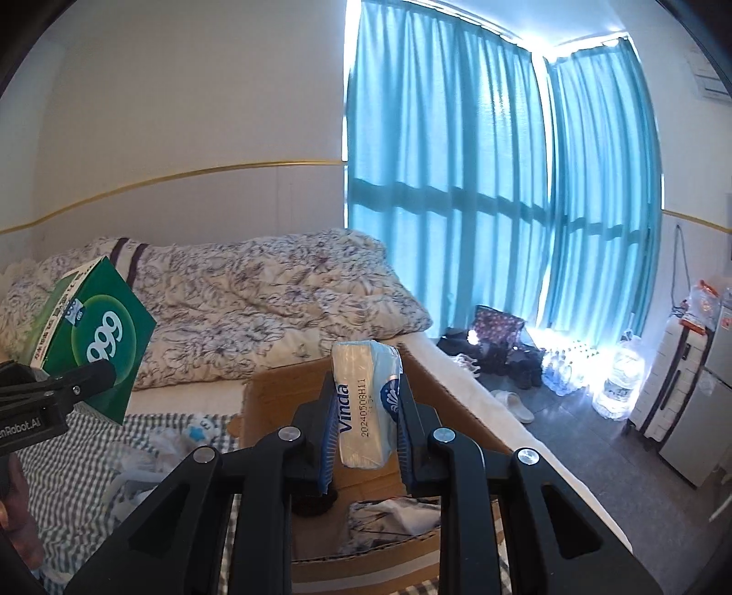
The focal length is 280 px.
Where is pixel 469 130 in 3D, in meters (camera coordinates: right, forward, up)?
(0.647, 1.421, 1.104)

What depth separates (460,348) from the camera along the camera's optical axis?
5.769 ft

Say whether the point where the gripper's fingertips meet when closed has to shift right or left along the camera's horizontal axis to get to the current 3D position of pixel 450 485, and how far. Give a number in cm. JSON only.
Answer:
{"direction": "right", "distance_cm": 1.9}

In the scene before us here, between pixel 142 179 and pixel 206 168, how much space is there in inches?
14.32

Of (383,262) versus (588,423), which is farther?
(588,423)

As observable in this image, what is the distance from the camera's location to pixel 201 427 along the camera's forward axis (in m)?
0.38

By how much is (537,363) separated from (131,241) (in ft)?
7.30

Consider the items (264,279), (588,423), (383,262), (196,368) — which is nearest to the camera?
(196,368)

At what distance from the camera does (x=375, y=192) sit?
4.620ft

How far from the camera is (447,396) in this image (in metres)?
0.30

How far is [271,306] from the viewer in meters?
0.71

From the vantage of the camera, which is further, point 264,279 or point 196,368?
point 264,279

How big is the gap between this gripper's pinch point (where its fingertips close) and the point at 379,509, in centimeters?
20.0

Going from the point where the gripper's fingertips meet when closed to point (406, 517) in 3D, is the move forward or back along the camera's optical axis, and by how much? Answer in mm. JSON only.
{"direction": "forward", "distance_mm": 93}

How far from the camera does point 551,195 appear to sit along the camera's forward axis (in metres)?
1.68

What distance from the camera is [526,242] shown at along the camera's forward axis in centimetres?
177.3

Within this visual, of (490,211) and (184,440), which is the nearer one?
(184,440)

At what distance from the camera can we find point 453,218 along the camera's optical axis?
5.225ft

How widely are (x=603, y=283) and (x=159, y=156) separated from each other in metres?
2.75

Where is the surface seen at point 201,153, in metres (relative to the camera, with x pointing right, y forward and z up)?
(-0.777, 1.031, 0.735)

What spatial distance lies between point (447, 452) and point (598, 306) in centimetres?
215.8

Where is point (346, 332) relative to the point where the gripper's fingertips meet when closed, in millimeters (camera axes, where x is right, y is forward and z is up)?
(-43, 491, -19)

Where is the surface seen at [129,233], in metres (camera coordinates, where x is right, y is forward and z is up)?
(-1.186, 1.015, 0.375)

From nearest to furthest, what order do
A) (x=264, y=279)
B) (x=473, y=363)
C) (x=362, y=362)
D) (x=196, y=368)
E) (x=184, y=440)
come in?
(x=362, y=362) → (x=184, y=440) → (x=196, y=368) → (x=264, y=279) → (x=473, y=363)

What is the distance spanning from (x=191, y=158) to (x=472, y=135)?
158.9 cm

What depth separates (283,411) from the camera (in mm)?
379

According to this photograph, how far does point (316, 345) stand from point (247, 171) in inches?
39.38
